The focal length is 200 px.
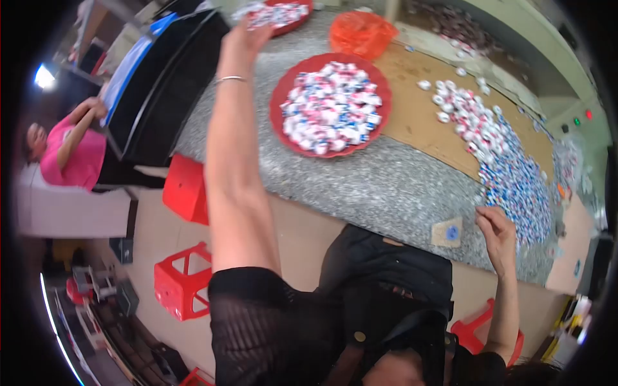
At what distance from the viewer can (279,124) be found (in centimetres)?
38.0

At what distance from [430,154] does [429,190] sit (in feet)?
0.242

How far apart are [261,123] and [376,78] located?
0.903 feet

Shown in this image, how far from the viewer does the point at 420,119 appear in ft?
1.187

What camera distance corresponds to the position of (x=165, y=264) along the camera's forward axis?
0.805 m

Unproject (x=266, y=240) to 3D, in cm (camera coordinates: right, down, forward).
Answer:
(-5.8, 5.6, 21.5)

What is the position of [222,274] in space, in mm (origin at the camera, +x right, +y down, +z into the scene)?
(-96, 84, 170)

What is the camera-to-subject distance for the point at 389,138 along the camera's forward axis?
1.240ft

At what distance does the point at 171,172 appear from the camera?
78.3cm

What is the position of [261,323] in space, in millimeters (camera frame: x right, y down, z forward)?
(-50, 117, 141)

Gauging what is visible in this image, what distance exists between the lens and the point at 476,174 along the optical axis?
32.0 cm

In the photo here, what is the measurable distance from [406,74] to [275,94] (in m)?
0.308

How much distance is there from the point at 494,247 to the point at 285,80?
20.33 inches

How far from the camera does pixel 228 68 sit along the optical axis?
0.765ft

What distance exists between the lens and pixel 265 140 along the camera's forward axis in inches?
16.76

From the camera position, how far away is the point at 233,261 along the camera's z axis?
0.172 m

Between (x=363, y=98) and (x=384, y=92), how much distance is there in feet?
0.144
